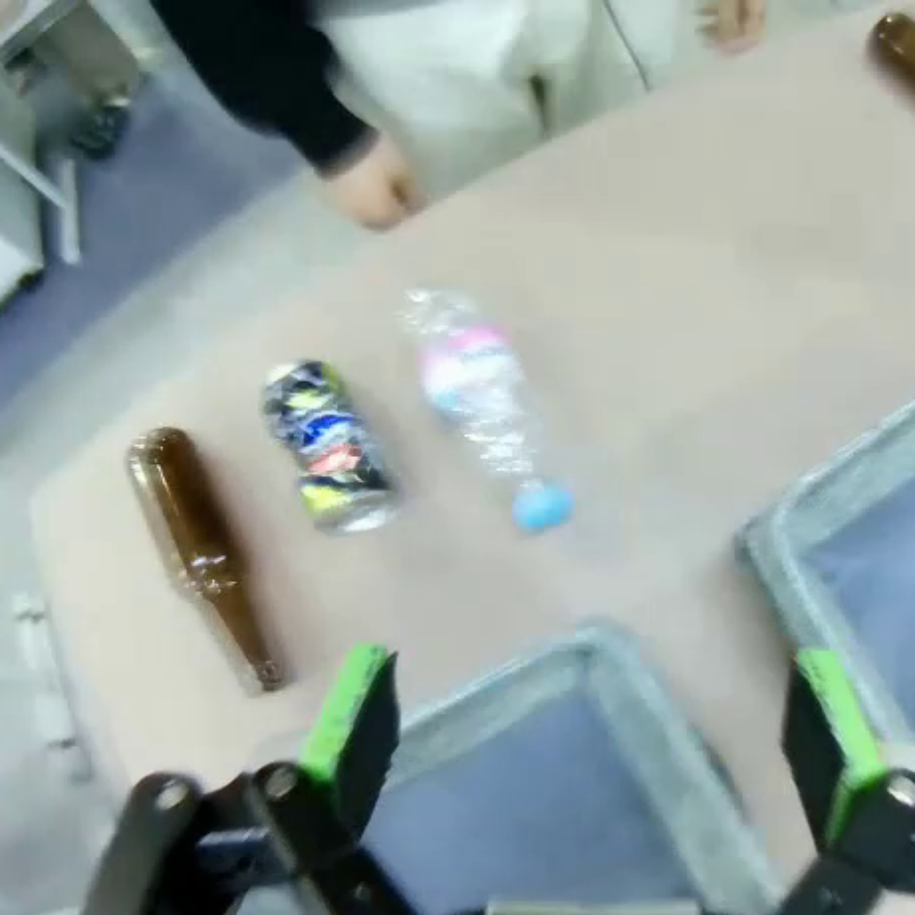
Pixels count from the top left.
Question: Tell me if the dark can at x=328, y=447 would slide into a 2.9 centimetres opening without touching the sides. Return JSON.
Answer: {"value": false}

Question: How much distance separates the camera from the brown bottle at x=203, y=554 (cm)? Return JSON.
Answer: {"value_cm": 43.5}

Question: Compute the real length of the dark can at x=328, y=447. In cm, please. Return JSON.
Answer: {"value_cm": 12.0}

